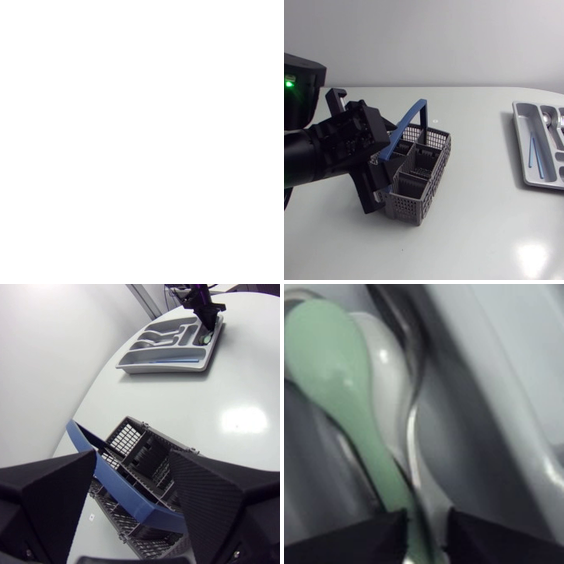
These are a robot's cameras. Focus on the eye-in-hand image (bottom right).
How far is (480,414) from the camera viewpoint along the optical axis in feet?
0.327

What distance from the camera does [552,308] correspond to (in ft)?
0.386

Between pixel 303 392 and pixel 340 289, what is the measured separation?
0.135ft

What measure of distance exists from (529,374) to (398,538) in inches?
2.58

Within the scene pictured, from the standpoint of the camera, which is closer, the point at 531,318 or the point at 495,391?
the point at 495,391

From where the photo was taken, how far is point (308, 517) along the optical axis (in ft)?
0.336

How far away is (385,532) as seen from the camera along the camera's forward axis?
0.260ft

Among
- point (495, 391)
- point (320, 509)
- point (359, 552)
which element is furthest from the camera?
point (320, 509)

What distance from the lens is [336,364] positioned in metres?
0.108

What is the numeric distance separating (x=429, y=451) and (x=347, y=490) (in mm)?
30

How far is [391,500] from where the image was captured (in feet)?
0.370

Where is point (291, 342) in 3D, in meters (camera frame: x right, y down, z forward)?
(-0.040, -0.024, 0.108)

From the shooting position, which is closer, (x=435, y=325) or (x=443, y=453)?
(x=435, y=325)

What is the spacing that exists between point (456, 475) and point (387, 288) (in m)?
0.063

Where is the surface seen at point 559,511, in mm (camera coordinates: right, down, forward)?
(33, 21, 87)

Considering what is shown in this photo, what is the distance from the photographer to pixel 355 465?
0.118 meters

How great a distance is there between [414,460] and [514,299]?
2.40 inches

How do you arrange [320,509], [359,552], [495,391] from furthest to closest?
1. [320,509]
2. [495,391]
3. [359,552]

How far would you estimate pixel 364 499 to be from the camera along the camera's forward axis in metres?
0.120

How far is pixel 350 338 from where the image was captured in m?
0.109

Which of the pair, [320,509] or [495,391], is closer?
[495,391]

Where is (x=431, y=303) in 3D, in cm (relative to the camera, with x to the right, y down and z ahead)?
(0.2, -3.0, 9.4)
